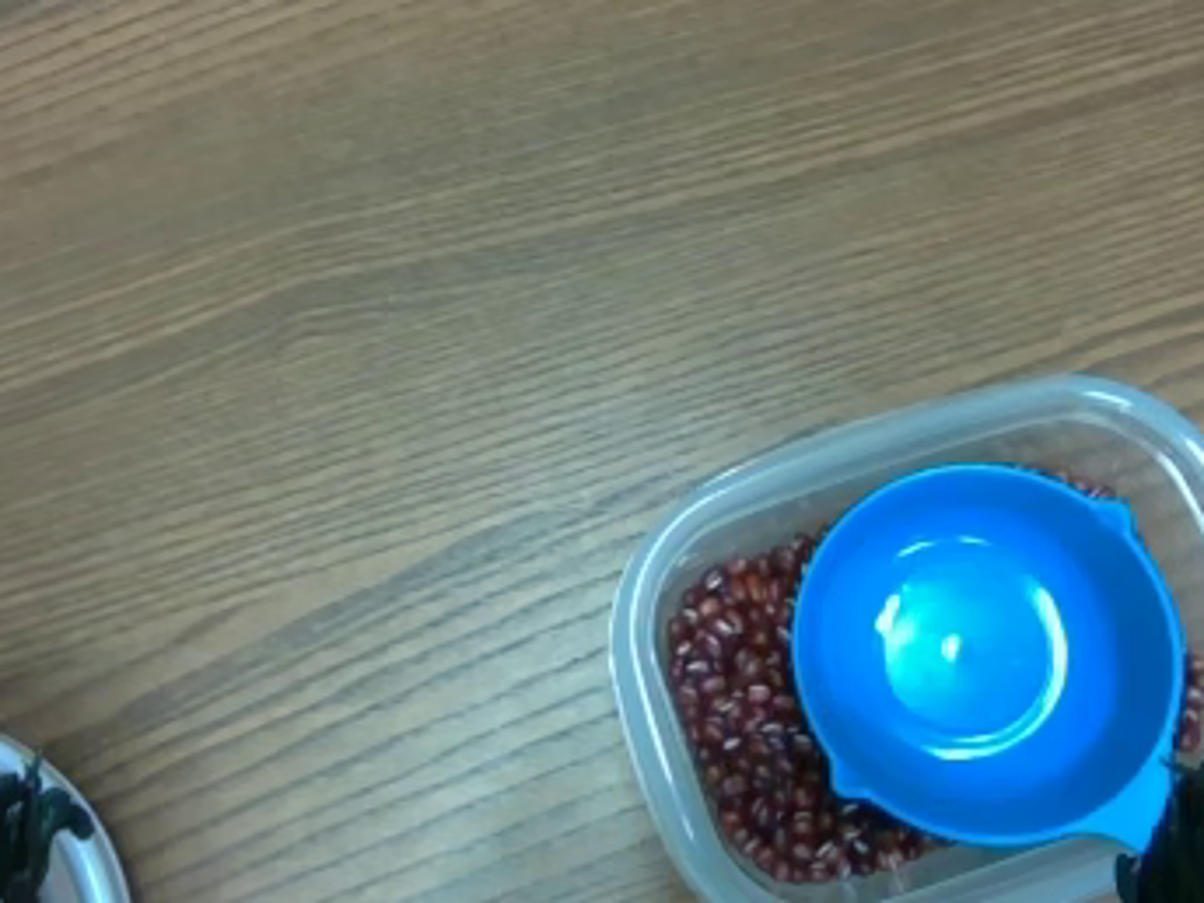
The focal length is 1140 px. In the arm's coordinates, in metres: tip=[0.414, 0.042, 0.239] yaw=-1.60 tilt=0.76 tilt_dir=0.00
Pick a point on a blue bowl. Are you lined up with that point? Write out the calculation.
Blue bowl: pixel (988, 649)
Spot straight below the gripper: (631, 810)
Gap right in the picture ≈ 0.092 m
Gap up in the picture ≈ 0.040 m
Picture right, in the arm's axes = (cos(yaw), sin(yaw)) = (cos(-1.60), sin(-1.60)) = (-0.029, -1.000)
Picture up, in the arm's axes = (-sin(yaw), cos(yaw)) = (1.000, -0.029)
Move = gap right × picture right + gap up × picture up = 0.092 × (-0.029, -1.000) + 0.040 × (1.000, -0.029) = (0.037, -0.093) m
Goal = tip + move = (0.414, 0.042) + (0.037, -0.093) = (0.451, -0.051) m
Length of the move = √(0.037² + (-0.093)²) = 0.100 m
Lined up (within 0.02 m)? 0.100 ≥ 0.02, so no
